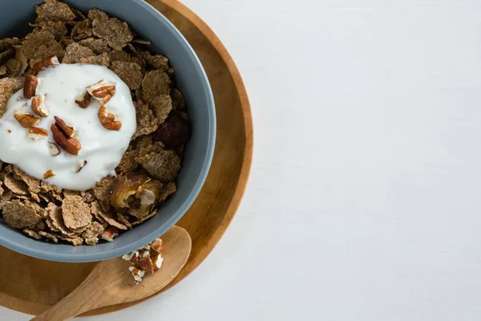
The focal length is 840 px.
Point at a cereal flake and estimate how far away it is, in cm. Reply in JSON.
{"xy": [161, 164], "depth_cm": 40.2}
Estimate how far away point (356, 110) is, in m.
0.46
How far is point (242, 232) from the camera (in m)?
0.46
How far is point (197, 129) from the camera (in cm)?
40.0
